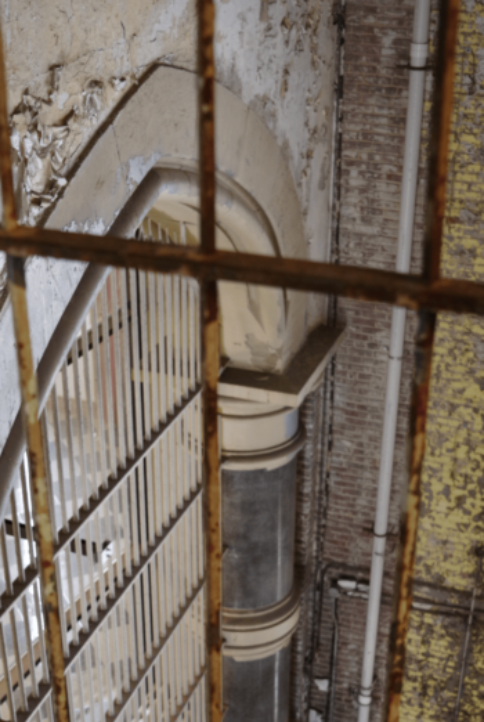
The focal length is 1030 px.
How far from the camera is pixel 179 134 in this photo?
385cm

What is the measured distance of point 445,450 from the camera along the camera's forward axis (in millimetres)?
6096

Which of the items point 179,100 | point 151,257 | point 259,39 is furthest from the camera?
point 259,39

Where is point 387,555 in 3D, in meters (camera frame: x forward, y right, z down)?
(6.43, 0.93, 1.23)

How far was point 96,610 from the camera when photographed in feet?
13.8

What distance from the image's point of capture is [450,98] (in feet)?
2.85

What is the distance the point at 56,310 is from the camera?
10.2 ft

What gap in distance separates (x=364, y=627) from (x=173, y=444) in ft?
8.30

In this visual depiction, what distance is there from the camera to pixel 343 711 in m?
6.97

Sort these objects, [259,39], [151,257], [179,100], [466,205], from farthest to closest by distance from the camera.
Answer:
[466,205], [259,39], [179,100], [151,257]

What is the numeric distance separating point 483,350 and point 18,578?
132 inches

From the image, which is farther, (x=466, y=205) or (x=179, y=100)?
(x=466, y=205)

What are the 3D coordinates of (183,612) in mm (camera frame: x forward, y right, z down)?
(5262, -307, 1310)

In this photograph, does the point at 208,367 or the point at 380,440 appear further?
the point at 380,440

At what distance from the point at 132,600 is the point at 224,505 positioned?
1.21 metres

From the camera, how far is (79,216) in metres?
3.16

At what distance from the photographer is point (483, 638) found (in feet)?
20.9

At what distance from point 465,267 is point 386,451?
117 cm

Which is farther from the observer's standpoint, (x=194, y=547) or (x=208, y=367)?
(x=194, y=547)

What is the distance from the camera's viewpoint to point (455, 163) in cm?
565

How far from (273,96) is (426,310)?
4.03m

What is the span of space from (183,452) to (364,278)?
416 centimetres

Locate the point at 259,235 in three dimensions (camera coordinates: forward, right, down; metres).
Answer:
(4.87, 0.08, -0.58)
